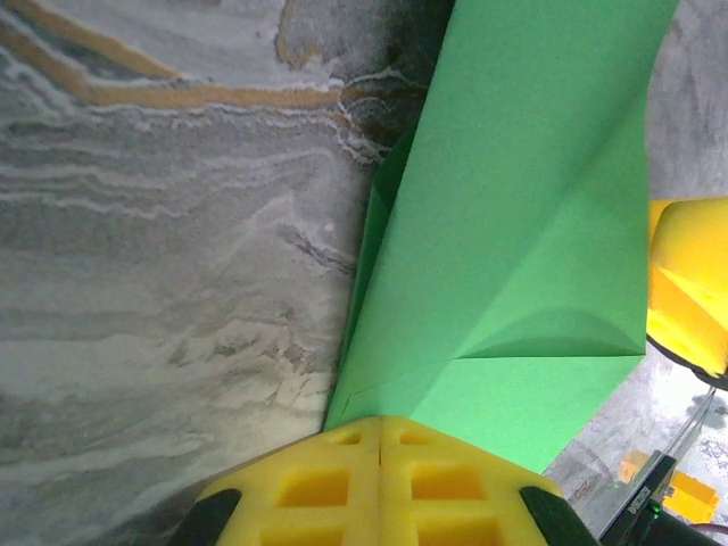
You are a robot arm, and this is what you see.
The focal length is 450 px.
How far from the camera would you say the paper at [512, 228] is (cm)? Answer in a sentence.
The camera is 9.9 cm from the paper at [512, 228].
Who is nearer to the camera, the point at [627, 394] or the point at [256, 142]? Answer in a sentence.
The point at [256, 142] is closer.
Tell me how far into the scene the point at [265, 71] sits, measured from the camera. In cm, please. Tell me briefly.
Maybe 5.6 cm.
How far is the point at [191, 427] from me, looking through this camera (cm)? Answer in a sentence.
It's 6.4 cm away.
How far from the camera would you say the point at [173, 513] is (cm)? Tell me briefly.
6.6 cm or so.
